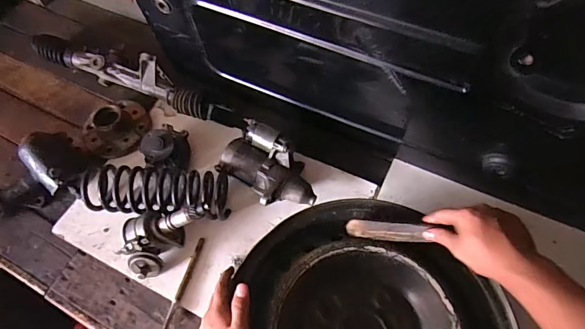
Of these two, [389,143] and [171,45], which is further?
[171,45]

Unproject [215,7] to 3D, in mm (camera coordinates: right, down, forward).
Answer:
(-131, -266, 684)

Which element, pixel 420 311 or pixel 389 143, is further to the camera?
pixel 389 143

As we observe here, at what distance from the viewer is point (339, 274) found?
573 millimetres

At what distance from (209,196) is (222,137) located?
0.180 meters

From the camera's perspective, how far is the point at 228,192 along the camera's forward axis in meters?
0.784

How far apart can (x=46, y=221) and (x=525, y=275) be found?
806 mm

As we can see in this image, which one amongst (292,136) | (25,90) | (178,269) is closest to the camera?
(178,269)

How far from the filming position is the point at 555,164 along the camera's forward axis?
0.732m

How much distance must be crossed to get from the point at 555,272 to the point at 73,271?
750 millimetres

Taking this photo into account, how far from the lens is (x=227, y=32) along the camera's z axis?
2.810 ft

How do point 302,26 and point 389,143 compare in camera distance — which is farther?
point 302,26

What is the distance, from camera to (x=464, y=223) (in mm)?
483

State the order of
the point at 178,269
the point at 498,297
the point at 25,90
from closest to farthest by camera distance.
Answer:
the point at 498,297 → the point at 178,269 → the point at 25,90

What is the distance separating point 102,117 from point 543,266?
2.660ft

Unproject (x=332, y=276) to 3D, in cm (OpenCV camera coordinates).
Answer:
(5.7, 15.9, 57.3)

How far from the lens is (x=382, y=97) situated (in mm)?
839

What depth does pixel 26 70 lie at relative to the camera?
0.976m

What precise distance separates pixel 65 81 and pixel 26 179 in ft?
0.936

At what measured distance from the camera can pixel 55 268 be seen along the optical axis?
2.443 ft

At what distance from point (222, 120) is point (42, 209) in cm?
39.2

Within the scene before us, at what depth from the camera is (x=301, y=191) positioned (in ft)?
2.410

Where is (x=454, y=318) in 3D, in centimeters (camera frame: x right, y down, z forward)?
(20.9, 19.9, 52.0)
